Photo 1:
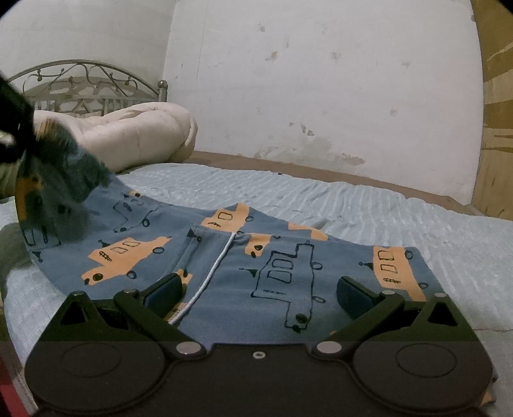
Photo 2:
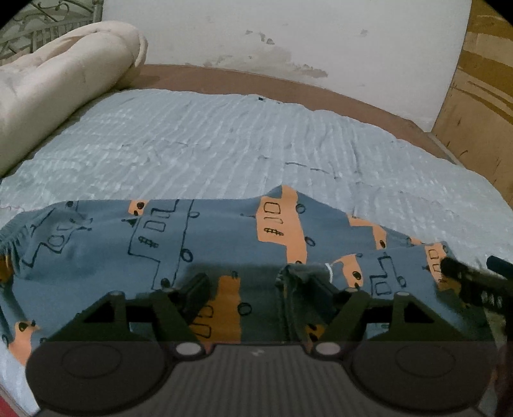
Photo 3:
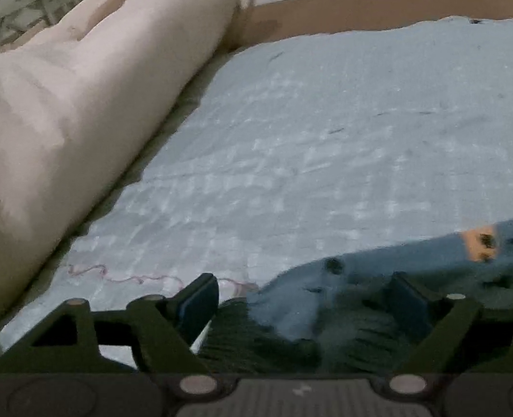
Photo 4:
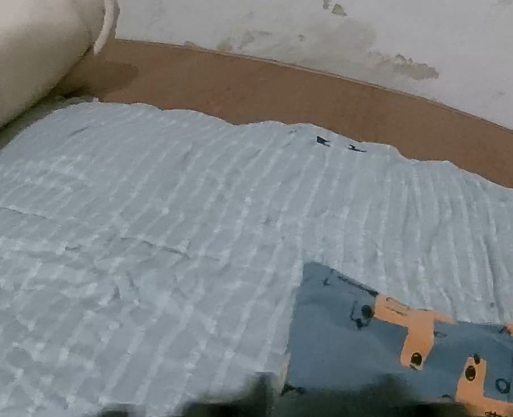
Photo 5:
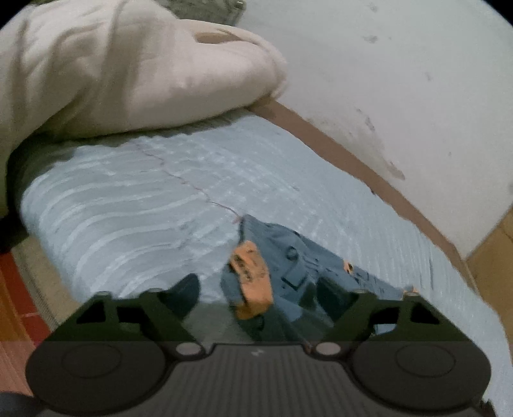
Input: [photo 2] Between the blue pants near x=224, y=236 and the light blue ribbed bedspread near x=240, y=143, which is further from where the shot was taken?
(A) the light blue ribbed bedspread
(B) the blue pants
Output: (A)
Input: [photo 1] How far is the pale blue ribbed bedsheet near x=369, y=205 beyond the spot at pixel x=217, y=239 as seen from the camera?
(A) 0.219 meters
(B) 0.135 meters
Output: (A)
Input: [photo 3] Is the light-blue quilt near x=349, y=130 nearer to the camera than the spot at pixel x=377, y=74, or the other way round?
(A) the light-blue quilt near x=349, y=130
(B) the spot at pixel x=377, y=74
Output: (A)
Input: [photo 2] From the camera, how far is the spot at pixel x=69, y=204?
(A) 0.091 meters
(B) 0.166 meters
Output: (B)
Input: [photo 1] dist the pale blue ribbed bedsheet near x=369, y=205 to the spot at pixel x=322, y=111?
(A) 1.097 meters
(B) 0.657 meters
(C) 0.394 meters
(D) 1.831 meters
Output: (A)
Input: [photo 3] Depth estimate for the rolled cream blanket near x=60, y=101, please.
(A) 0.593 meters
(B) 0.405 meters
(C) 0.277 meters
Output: (C)
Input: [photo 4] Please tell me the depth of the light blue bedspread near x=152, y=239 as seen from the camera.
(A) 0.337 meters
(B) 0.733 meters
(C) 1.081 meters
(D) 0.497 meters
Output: (A)
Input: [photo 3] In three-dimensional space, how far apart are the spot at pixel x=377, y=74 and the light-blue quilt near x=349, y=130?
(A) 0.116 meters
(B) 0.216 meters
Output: (A)
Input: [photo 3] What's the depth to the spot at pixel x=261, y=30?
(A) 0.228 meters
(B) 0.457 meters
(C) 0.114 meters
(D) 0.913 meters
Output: (D)
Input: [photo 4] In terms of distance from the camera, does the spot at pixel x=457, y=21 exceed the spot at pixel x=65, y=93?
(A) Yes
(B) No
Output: (A)
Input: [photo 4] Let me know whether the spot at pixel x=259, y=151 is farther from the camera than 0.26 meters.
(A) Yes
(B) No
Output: (A)
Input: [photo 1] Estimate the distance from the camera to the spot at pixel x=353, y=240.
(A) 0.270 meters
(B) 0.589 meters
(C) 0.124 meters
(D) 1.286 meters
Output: (A)
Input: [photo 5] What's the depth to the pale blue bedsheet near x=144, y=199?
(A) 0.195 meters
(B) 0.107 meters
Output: (A)
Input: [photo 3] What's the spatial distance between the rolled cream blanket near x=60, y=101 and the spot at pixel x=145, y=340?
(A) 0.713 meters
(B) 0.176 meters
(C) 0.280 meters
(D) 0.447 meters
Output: (C)
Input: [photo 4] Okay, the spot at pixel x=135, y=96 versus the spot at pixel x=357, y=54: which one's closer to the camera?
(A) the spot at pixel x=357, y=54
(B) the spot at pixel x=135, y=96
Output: (B)
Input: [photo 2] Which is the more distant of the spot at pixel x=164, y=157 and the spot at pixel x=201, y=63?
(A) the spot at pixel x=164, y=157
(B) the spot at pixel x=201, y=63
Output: (B)
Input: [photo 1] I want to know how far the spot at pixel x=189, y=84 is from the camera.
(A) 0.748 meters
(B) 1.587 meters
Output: (B)
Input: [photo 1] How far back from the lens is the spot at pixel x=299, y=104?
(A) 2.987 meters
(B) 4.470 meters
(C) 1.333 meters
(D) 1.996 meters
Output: (C)
